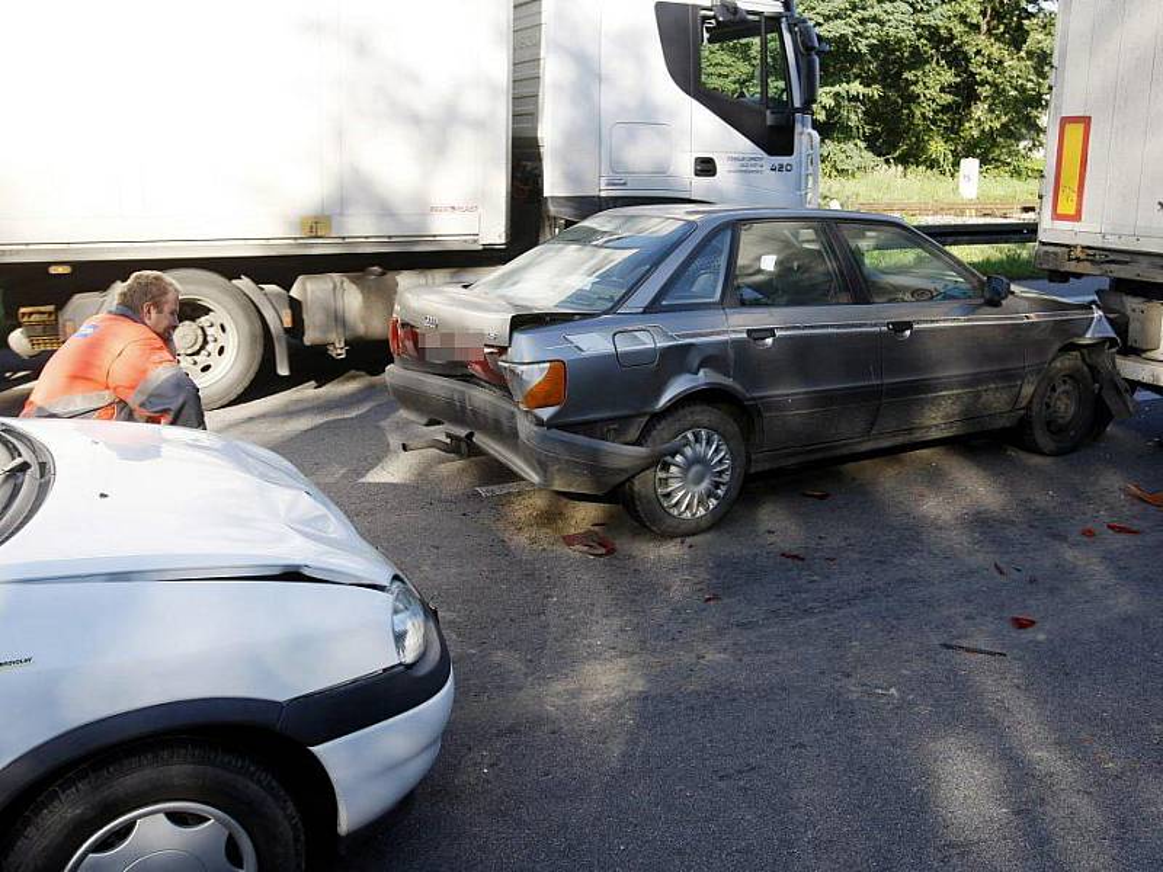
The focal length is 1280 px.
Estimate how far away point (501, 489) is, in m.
6.941
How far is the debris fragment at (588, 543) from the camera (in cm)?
611.1
